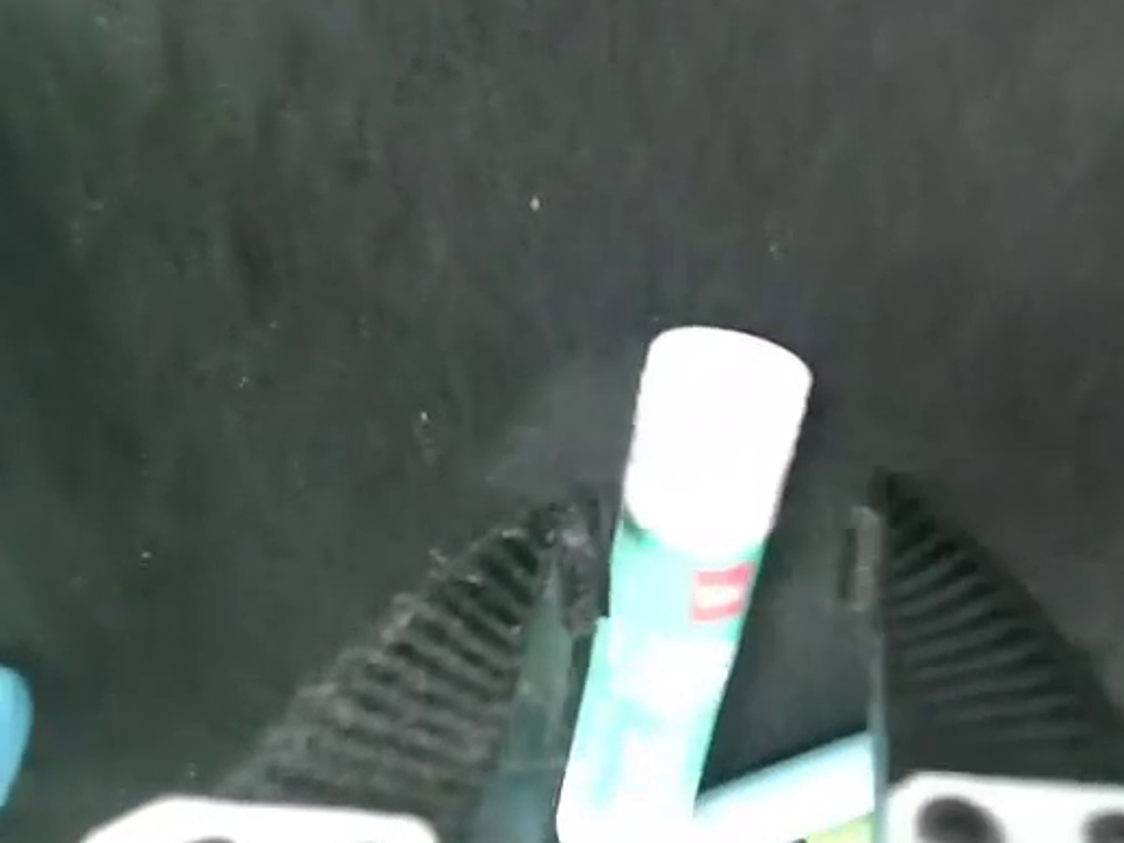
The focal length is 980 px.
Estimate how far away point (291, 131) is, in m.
0.125
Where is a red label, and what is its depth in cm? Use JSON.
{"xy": [720, 590], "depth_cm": 12.6}
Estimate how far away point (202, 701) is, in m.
0.162
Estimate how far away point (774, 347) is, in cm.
13.3
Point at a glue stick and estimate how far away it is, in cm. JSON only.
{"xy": [724, 395], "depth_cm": 11.7}
